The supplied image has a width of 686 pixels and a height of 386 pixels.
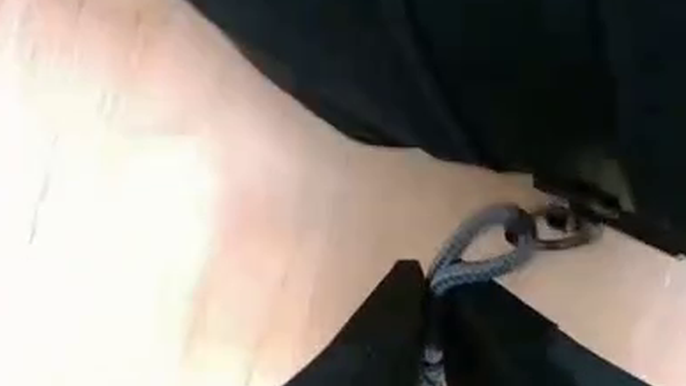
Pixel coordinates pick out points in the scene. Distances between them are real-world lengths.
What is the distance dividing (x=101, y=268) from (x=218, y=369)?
0.032 metres

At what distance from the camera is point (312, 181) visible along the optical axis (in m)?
0.124

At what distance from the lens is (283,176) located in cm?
12.4

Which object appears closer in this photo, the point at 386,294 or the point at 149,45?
the point at 386,294

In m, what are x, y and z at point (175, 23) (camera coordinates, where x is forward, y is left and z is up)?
(0.126, 0.036, 0.037)

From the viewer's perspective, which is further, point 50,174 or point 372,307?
point 50,174

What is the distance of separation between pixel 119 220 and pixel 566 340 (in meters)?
0.093

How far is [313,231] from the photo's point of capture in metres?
0.124

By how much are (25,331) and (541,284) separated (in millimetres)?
110

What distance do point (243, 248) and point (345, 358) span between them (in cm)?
6.1

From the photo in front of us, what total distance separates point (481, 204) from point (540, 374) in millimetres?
64

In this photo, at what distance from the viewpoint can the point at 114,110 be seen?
0.125 metres

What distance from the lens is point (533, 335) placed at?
7.2 cm

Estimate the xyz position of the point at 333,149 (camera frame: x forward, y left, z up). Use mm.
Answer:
(124, 2, 9)

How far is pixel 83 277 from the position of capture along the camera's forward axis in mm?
123

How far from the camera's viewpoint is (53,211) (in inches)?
4.88

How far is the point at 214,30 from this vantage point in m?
0.126

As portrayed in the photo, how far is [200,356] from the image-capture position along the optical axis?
0.402ft

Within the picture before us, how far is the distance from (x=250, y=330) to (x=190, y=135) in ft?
0.142

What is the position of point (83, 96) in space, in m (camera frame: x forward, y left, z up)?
(0.125, 0.055, 0.021)
